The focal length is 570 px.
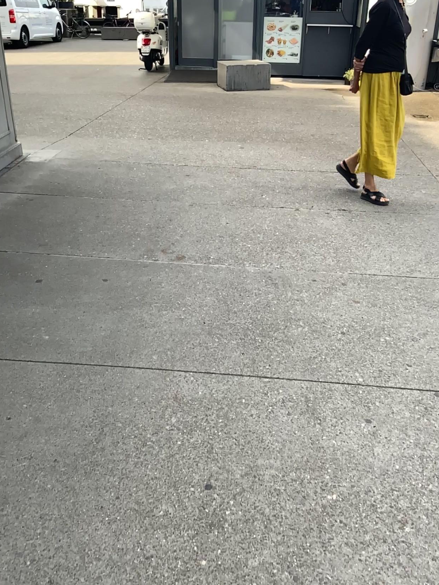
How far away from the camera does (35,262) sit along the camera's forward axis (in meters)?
3.41

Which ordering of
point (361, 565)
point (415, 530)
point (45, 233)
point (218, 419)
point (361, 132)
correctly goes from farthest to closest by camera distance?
1. point (361, 132)
2. point (45, 233)
3. point (218, 419)
4. point (415, 530)
5. point (361, 565)

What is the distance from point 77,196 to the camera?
4.52 metres

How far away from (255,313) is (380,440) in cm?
103

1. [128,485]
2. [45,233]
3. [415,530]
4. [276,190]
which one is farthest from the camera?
[276,190]

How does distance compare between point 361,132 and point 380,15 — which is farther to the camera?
point 361,132

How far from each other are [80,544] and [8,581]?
0.20m

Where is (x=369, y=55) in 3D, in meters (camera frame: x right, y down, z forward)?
(1.07, -1.68, 4.00)

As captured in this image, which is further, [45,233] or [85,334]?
[45,233]

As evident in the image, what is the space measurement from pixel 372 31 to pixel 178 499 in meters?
3.50

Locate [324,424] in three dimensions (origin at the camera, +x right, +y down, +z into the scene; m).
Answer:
(0.39, 0.49, 2.12)

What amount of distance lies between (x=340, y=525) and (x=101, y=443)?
86 cm

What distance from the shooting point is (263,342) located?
2.63 meters

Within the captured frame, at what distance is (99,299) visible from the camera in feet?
9.82

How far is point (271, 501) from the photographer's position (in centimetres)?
178

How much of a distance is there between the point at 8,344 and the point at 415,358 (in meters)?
1.84

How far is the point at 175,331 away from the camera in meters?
2.71

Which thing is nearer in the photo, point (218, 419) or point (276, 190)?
point (218, 419)

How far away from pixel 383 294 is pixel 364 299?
13 cm

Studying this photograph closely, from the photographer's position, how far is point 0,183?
4799 millimetres

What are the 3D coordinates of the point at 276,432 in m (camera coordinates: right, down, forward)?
(0.21, 0.51, 2.08)

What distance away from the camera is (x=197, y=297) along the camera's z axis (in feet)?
9.95

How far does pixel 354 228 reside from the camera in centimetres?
400
